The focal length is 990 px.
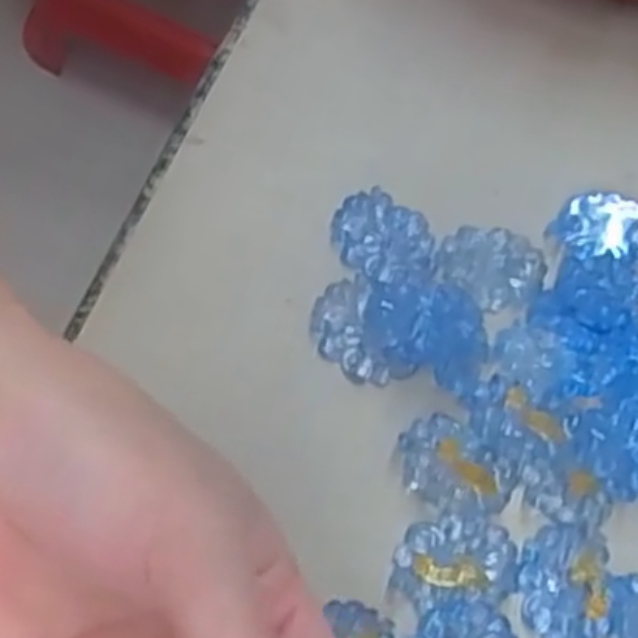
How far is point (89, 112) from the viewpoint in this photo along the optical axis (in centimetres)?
122.2

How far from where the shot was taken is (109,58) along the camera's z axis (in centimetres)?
117.5

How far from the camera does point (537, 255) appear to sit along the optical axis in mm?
346

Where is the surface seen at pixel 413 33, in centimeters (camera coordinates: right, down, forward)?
(3.7, -11.3, 38.6)

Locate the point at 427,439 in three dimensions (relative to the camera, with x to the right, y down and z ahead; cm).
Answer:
(3.5, 3.8, 32.1)

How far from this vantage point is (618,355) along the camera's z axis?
1.060 feet

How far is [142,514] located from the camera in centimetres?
20.0

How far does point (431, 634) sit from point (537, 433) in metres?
0.070

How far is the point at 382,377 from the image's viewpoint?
32.8cm

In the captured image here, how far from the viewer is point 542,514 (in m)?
0.316

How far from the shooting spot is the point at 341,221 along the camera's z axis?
343 millimetres

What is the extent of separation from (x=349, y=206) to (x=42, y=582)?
0.173 m

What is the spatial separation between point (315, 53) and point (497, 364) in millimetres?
141

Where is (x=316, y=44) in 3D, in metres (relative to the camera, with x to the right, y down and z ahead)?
(-0.001, -0.107, 0.379)

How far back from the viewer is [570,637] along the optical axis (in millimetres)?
303

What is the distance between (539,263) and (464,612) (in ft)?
0.394
